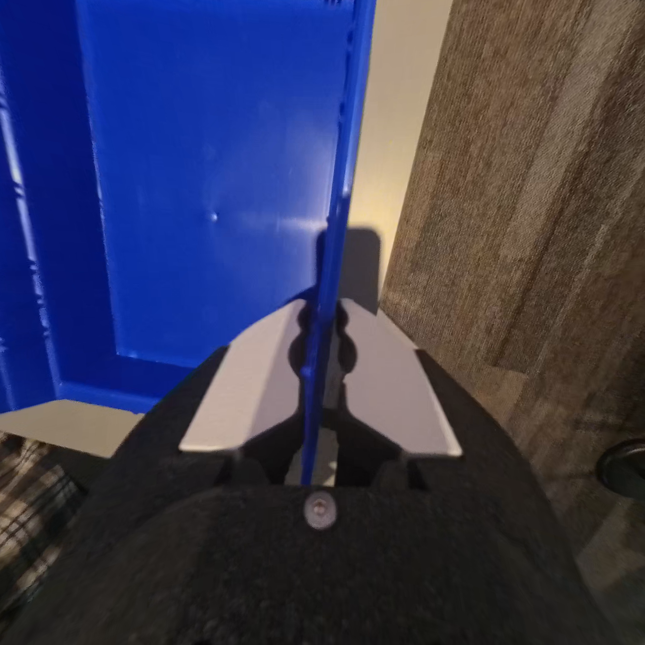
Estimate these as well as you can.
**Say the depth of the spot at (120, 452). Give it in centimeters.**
Roughly 6.2 cm.

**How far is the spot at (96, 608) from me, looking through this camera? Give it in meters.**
Looks like 0.038 m.

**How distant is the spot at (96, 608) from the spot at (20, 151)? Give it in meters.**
They're about 0.242 m apart.

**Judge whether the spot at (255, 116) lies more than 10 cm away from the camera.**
Yes

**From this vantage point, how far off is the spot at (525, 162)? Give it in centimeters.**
78.8 cm from the camera.

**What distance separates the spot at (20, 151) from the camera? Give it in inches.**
It's 6.4 in away.

